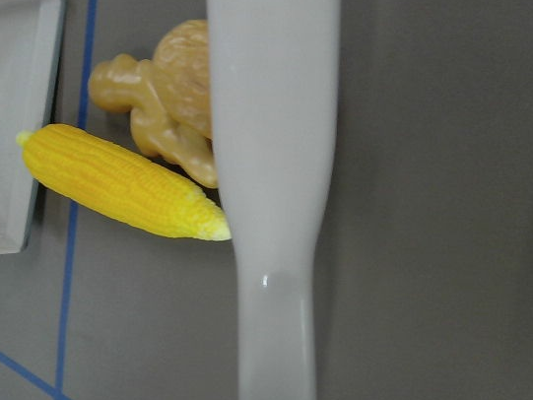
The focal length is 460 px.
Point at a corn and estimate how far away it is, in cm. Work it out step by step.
Position in the image: (105, 177)
Edges: (110, 217), (137, 155)
Size in the image = sqrt((137 - 110)^2 + (217 - 155)^2) = 68 px
Real size: about 4.6 cm
Depth = focal length * real size / size in the image = 460 * 4.6 / 68 = 31.1 cm
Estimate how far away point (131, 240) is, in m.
0.354
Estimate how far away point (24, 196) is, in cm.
41.8
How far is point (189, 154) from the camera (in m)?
0.287
